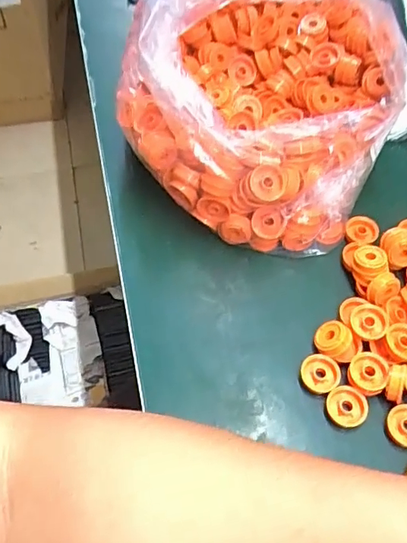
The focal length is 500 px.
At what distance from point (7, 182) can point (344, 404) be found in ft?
4.344

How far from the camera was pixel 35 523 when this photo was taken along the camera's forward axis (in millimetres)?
245

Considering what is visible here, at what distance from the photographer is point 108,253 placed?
145.6 cm

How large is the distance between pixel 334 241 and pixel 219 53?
0.626 ft

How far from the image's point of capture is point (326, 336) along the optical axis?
342 mm

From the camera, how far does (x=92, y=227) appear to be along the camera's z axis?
1.433 m

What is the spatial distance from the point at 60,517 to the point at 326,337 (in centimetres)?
19.5

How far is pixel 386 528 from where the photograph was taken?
21.5 centimetres

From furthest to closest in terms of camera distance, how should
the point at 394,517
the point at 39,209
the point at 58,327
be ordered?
the point at 39,209, the point at 58,327, the point at 394,517

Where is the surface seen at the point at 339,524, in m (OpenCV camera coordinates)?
(0.059, 0.110, 0.221)

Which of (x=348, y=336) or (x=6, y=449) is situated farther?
(x=348, y=336)

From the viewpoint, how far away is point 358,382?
1.080 ft

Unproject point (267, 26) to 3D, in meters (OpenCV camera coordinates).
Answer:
(0.056, -0.211, 0.431)

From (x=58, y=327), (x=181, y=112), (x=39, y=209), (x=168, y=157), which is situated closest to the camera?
(x=181, y=112)

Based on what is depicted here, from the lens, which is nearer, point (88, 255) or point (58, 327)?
point (58, 327)

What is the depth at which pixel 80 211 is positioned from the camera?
4.684 ft

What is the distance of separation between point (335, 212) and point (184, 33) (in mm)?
198

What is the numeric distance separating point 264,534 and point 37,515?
0.109 metres

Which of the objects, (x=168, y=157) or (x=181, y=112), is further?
(x=168, y=157)

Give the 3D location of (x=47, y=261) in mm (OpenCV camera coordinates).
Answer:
(-416, -28, 1351)

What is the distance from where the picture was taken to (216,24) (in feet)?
1.445

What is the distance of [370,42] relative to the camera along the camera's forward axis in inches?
15.74

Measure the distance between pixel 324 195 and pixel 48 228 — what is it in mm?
1089
